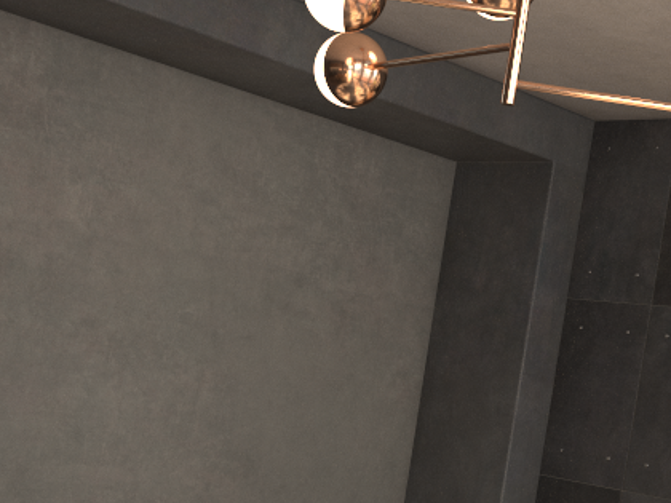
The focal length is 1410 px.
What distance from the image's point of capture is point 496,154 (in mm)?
7948

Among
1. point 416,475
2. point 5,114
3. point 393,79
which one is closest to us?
point 5,114

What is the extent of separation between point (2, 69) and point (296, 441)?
251cm

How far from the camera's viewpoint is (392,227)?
319 inches

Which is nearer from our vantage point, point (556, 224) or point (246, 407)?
point (246, 407)

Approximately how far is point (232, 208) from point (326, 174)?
2.18 feet

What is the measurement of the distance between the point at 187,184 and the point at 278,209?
0.59 metres

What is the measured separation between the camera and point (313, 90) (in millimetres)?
7043

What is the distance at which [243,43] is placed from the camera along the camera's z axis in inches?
252

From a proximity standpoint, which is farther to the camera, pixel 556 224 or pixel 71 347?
pixel 556 224

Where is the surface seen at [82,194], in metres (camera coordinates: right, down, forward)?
(-1.17, -0.26, 6.75)

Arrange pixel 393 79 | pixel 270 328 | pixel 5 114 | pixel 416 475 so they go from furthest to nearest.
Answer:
1. pixel 416 475
2. pixel 270 328
3. pixel 393 79
4. pixel 5 114

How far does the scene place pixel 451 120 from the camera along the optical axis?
24.0ft

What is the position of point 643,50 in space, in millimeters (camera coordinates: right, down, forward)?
(1387, -900, 6447)

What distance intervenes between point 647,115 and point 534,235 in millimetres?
887

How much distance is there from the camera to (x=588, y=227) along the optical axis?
315 inches

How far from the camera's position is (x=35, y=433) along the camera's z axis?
6.61 meters

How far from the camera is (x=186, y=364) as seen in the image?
23.5 feet

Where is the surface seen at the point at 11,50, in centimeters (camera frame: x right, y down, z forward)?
(-142, -87, 649)

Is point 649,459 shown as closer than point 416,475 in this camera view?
Yes

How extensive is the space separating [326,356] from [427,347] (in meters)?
0.79

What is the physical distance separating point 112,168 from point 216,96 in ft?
2.35

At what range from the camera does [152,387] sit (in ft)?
23.1
